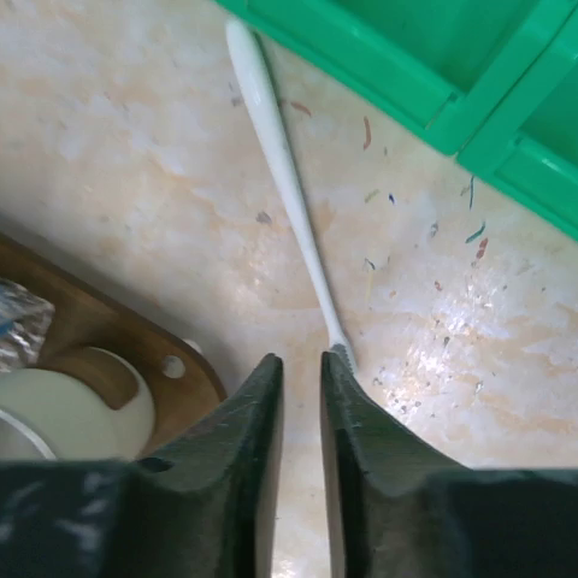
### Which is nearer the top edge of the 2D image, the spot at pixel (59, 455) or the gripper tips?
the gripper tips

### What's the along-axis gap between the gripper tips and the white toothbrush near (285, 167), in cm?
approx. 13.1 centimetres

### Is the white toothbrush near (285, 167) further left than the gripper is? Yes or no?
yes

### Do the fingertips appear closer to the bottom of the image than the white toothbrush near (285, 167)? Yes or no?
yes

